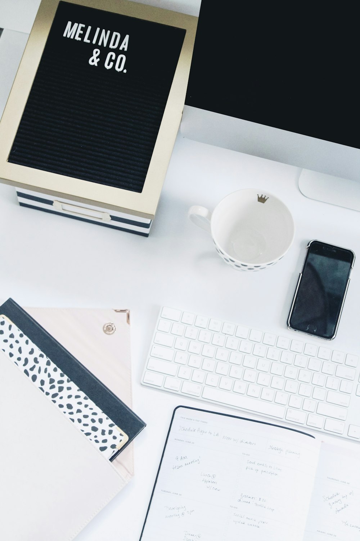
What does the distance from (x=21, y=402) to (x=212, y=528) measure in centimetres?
28

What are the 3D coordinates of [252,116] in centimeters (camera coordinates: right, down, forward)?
(8, -18, 54)

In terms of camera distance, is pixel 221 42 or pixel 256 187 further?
pixel 256 187

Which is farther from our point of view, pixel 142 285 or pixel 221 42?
pixel 142 285

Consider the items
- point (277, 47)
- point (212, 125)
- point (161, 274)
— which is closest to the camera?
point (277, 47)

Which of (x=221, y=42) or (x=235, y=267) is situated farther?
(x=235, y=267)

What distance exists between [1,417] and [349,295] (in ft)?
1.61

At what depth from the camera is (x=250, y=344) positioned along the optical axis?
642mm

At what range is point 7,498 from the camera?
0.55 meters

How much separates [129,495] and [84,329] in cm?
22

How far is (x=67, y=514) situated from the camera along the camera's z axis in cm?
56

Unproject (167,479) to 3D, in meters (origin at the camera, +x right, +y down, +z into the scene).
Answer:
(-0.02, 0.26, 0.59)

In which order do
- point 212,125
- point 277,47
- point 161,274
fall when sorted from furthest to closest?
1. point 161,274
2. point 212,125
3. point 277,47

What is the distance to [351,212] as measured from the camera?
710mm

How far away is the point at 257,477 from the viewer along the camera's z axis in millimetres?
586

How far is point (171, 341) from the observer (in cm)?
63

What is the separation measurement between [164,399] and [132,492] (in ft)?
0.39

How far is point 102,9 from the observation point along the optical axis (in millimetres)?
642

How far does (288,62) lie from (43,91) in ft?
1.05

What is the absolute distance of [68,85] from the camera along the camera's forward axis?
625 mm

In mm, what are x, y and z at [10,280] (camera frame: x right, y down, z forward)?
(-236, 14, 656)

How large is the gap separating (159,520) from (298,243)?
0.41 metres

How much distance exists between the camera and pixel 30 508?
55 centimetres
